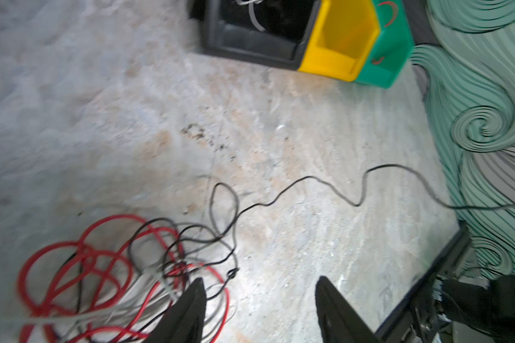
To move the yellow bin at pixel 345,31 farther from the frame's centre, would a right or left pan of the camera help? Left.
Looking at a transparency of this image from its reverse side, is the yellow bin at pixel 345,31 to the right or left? Left.
